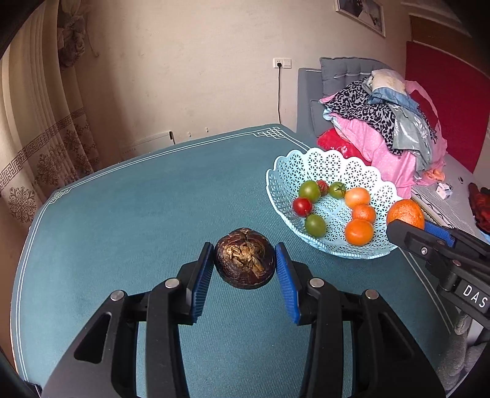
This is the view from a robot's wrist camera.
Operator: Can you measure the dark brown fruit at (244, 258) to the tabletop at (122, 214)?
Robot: That's roughly 28.0 cm.
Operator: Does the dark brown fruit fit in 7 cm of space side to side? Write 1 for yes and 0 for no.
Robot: 1
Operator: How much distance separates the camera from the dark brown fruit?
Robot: Looks like 10.4 cm.
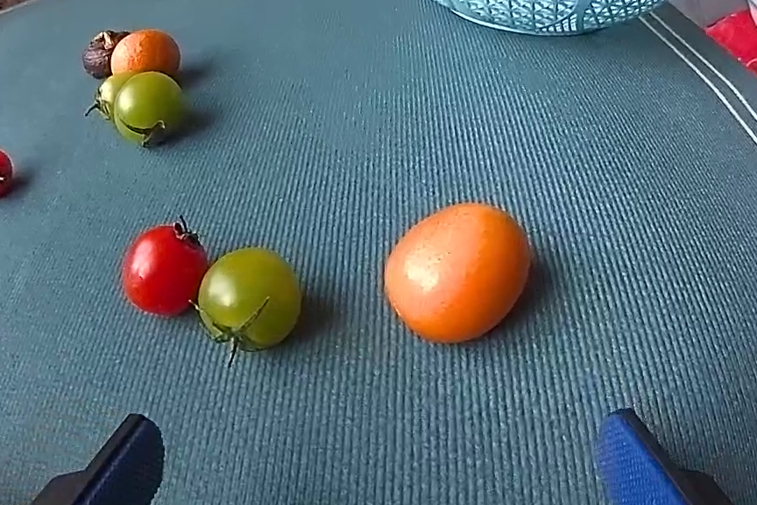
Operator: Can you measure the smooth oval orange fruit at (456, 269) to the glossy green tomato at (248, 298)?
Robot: That's roughly 5.6 cm.
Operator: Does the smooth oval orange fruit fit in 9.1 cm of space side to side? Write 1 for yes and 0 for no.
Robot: 1
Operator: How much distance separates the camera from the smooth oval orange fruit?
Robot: Looks like 13.7 cm.
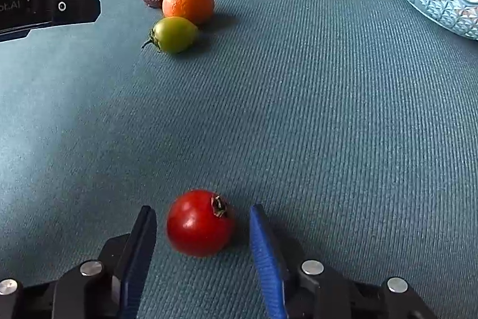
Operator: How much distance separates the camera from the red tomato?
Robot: Looks like 10.9 cm.
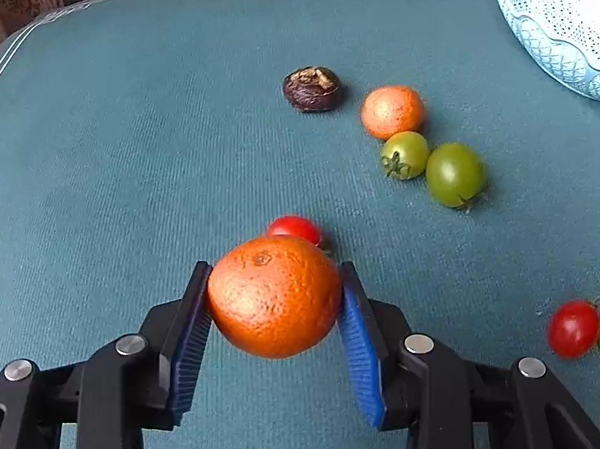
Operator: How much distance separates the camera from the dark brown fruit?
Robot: Looks like 24.8 cm.
